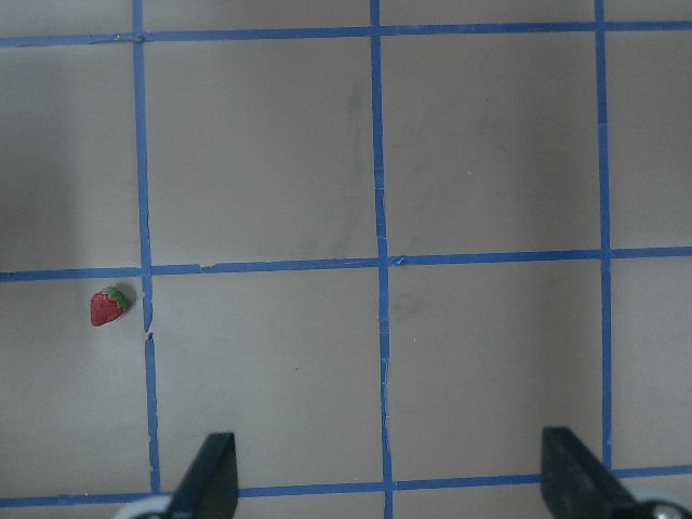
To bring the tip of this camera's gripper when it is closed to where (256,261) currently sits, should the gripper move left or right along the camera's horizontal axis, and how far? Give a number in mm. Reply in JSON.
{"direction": "left", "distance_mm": 105}

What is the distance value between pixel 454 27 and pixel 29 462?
0.626 meters

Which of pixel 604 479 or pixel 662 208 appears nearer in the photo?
pixel 604 479

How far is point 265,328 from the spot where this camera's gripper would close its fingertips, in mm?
372

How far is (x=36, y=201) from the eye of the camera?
1.662 feet

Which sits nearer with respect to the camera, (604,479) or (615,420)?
(604,479)

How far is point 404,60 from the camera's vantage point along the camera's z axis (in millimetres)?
512

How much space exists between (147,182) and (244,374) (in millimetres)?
221

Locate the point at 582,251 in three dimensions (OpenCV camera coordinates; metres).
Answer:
(0.246, -0.010, 0.526)

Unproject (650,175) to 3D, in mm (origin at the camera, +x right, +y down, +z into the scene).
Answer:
(317, -89, 524)

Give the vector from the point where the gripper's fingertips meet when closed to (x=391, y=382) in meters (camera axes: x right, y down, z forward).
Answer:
(0.034, 0.069, 0.365)

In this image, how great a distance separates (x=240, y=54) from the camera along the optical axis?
50.7 centimetres

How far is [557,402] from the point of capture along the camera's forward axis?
532mm

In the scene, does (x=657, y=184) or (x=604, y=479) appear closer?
(x=604, y=479)

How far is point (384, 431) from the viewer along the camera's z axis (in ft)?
1.731

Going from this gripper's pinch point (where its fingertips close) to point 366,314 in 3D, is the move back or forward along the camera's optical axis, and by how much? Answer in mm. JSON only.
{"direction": "forward", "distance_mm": 361}

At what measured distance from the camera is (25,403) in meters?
0.514

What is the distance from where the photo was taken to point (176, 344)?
1.696ft

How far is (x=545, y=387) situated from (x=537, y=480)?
10.1cm

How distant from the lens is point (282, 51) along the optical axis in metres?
0.508

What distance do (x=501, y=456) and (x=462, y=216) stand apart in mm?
258

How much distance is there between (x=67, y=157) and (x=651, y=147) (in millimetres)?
600

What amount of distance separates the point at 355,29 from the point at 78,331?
417 millimetres

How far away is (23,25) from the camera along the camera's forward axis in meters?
0.499

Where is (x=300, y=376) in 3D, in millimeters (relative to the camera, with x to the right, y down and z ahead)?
(-49, 120, 523)
